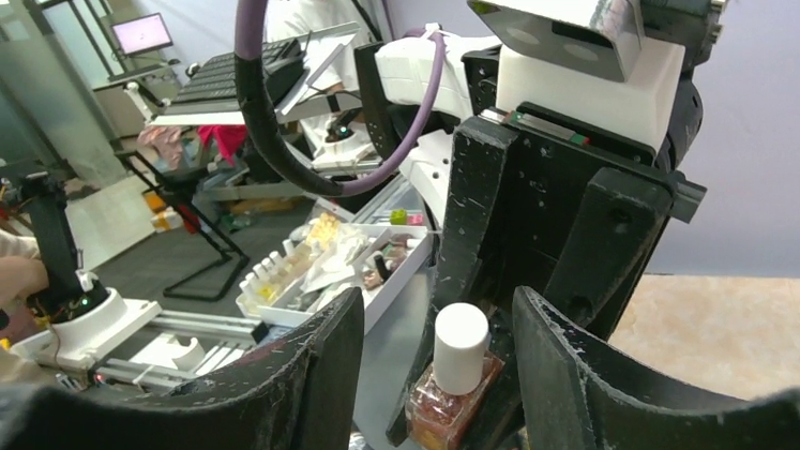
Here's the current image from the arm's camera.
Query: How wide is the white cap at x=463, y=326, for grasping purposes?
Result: About 0.015 m.
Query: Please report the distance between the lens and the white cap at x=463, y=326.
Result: About 0.133 m.
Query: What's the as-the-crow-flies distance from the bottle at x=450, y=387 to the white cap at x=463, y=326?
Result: About 0.027 m.
